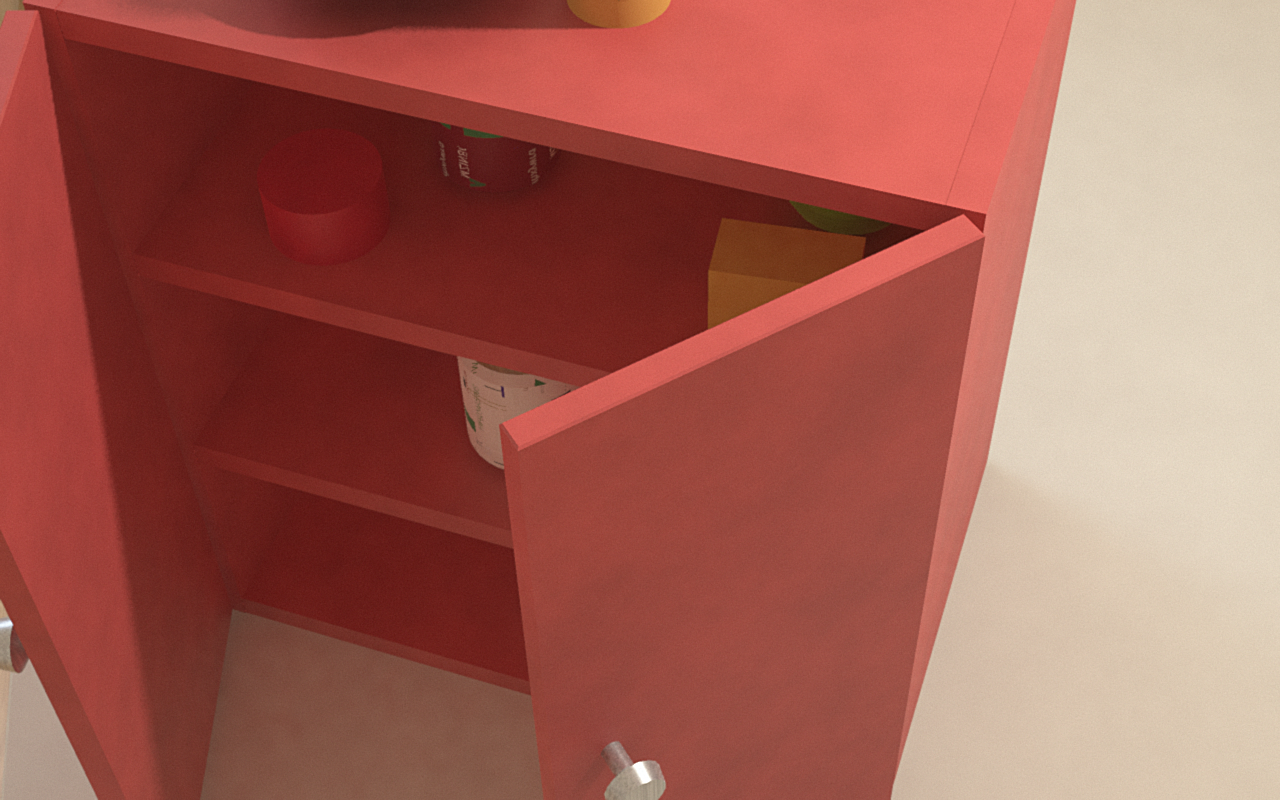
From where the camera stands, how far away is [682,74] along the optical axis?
2.600 feet

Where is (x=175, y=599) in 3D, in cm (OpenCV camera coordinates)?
(-25.3, 10.9, 104.9)

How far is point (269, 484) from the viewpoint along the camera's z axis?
117.2cm

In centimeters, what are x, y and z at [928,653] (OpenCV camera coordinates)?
(16.8, 14.8, 112.1)

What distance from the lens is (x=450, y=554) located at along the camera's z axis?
1.191m

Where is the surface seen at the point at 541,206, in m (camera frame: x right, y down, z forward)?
(-0.049, -0.096, 0.958)

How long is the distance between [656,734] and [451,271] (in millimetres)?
243

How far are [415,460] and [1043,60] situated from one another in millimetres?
407

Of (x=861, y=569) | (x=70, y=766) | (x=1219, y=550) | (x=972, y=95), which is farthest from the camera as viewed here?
(x=1219, y=550)

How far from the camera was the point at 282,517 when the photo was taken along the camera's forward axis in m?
1.204

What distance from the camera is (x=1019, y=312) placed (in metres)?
1.333

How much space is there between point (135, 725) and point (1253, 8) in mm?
1053

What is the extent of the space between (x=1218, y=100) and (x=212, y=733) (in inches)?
34.69

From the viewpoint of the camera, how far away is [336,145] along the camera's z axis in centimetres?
93.9

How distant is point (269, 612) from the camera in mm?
1175

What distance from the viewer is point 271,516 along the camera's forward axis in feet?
3.894

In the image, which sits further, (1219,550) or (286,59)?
(1219,550)

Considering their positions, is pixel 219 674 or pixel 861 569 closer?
pixel 861 569

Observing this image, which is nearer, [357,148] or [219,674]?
[357,148]

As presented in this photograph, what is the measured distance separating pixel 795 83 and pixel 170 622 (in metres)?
0.475

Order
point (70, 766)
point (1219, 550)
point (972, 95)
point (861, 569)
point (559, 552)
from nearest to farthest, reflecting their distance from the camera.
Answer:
point (559, 552)
point (972, 95)
point (861, 569)
point (70, 766)
point (1219, 550)

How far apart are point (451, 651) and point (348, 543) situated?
106 mm

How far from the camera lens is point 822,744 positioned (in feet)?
3.188
